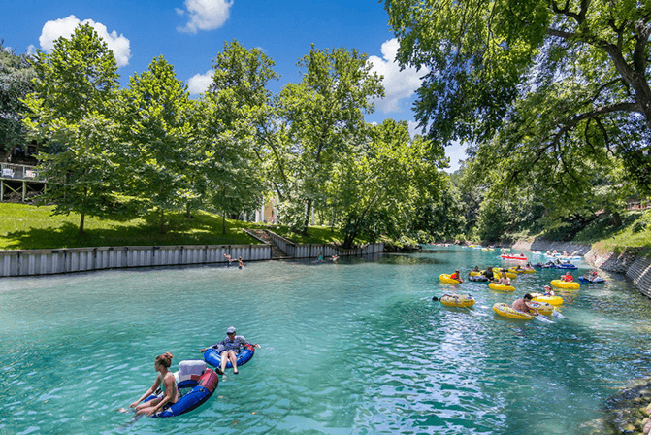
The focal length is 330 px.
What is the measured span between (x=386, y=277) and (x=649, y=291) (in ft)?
58.0

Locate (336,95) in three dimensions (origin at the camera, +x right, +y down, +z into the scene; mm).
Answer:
(1412, -16106, 43062)

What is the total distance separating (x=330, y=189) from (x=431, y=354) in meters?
34.5

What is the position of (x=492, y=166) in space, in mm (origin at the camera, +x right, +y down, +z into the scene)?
(10316, -3149, 20125)

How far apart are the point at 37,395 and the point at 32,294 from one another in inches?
534

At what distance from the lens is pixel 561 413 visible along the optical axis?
25.6 feet

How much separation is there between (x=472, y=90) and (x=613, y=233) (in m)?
49.4

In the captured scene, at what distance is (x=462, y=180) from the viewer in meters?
22.2

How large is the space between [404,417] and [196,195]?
2848 centimetres

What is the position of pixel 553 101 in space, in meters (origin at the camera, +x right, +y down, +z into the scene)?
(11.27, -5.73, 16.09)

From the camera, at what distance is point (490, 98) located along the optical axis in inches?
432

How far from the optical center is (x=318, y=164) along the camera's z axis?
1688 inches

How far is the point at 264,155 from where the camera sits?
4778cm

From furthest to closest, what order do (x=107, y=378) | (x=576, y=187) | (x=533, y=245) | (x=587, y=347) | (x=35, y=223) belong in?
(x=533, y=245) → (x=35, y=223) → (x=576, y=187) → (x=587, y=347) → (x=107, y=378)

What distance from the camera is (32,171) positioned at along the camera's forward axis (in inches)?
1361

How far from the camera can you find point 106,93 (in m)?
36.7

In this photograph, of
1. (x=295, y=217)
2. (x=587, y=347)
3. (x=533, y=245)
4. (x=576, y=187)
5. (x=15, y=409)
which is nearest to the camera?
(x=15, y=409)

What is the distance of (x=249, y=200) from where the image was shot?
39688mm

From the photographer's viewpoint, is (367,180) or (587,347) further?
(367,180)

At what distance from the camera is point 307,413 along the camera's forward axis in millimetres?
7738

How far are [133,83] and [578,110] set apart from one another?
39012mm

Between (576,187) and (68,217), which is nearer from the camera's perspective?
(576,187)

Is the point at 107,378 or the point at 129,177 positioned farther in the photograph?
the point at 129,177
